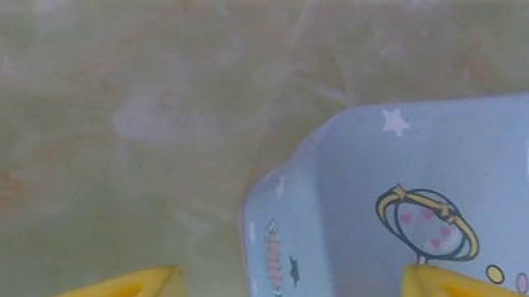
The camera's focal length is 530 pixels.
**Question:** how far left right up down to get on the tin at (313, 215)
Report lengths in mm.
**Answer:** 4 millimetres to the right, then 6 millimetres up

**Question:** Measured only along the gripper's pointing direction, how far away from the fingertips is the tin at (313, 215)? Report lengths in mm.
**Answer:** around 5 millimetres

